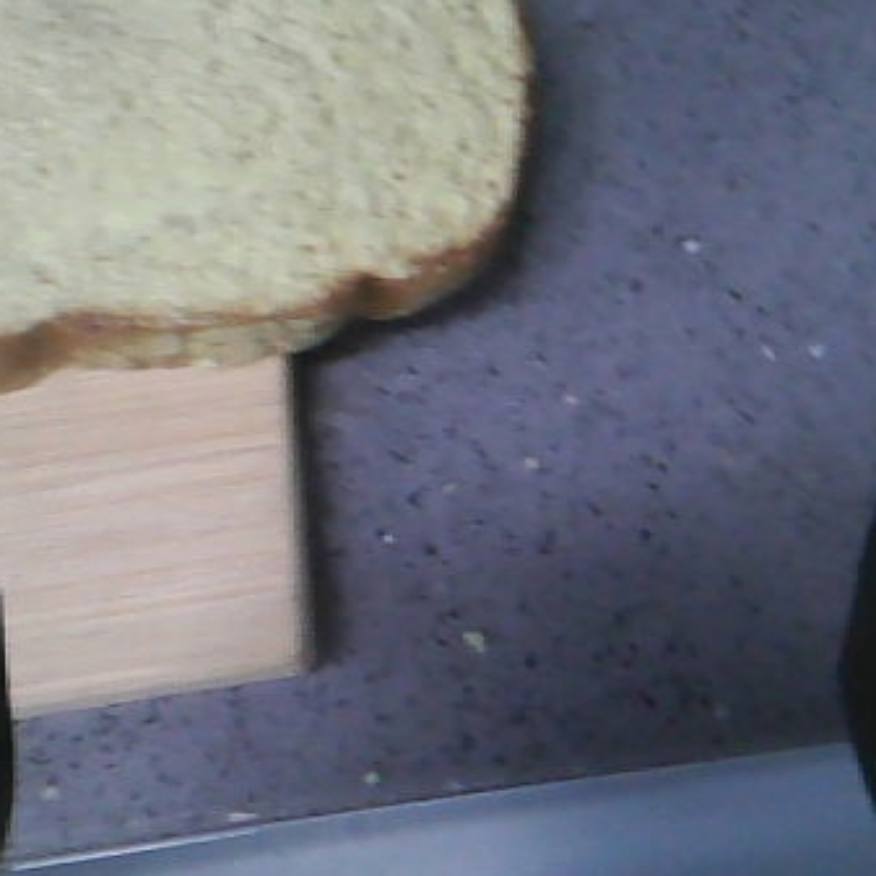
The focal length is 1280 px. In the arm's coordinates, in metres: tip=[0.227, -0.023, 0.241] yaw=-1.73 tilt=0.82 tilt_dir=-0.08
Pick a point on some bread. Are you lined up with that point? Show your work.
Bread: pixel (196, 118)
Going straight down, the gripper lands at: (487, 789)
Gap right in the image ≈ -0.051 m
Gap up in the image ≈ 0.124 m
Image right, in the arm's axes = (cos(yaw), sin(yaw)) = (cos(-1.73), sin(-1.73)) = (-0.159, -0.987)
Image up, in the arm's axes = (-sin(yaw), cos(yaw)) = (0.987, -0.159)
Move = gap right × image right + gap up × image up = -0.051 × (-0.159, -0.987) + 0.124 × (0.987, -0.159) = (0.130, 0.031) m
Target = tip + move = (0.227, -0.023) + (0.130, 0.031) = (0.357, 0.008) m
Distance to move = √(0.130² + 0.031²) = 0.134 m
Lined up (within 0.02 m)? 0.134 ≥ 0.02, so no
